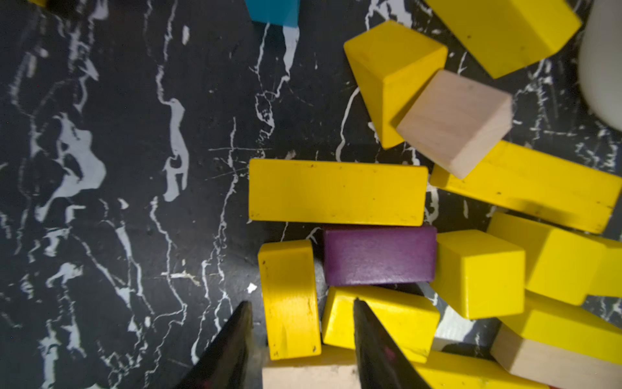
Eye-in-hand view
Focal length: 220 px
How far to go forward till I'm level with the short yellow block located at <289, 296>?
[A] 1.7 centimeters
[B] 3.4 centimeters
A

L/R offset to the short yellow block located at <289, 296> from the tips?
Left by 0.8 centimeters

